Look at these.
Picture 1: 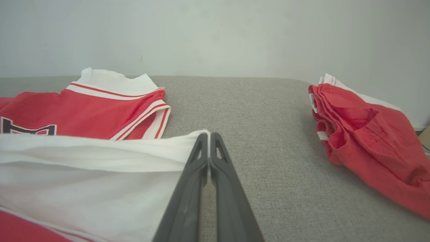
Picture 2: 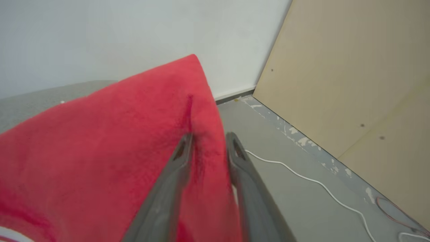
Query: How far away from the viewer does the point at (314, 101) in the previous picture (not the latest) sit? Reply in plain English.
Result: It's 235 millimetres away.
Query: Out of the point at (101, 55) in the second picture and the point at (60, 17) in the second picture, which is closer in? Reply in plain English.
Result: The point at (60, 17) in the second picture is closer to the camera.
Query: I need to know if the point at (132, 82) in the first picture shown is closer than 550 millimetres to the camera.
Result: Yes
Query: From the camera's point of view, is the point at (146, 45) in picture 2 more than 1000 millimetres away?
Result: No
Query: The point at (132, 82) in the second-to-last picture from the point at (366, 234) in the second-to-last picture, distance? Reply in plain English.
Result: approx 392 millimetres
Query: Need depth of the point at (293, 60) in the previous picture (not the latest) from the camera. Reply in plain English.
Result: Around 539 millimetres.
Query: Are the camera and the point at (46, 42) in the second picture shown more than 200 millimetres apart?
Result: Yes
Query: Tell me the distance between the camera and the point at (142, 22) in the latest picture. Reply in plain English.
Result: That's 464 millimetres.
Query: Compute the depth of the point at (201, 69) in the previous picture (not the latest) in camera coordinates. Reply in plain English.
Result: Maybe 546 millimetres.
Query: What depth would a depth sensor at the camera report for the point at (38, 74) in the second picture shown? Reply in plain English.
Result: That's 395 millimetres.
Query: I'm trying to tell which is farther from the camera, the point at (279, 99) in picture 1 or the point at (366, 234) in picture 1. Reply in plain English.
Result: My answer is the point at (279, 99) in picture 1.
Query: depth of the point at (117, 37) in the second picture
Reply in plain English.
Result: The depth is 451 millimetres.
